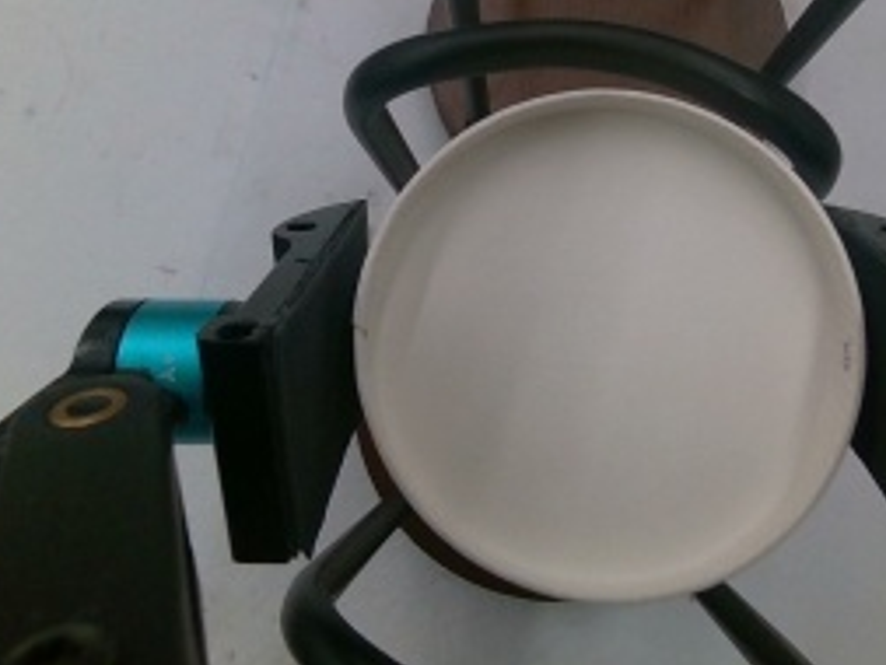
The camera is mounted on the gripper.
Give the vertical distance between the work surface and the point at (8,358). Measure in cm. 0.0
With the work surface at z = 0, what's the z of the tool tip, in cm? 10.7
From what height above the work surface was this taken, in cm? 22.0
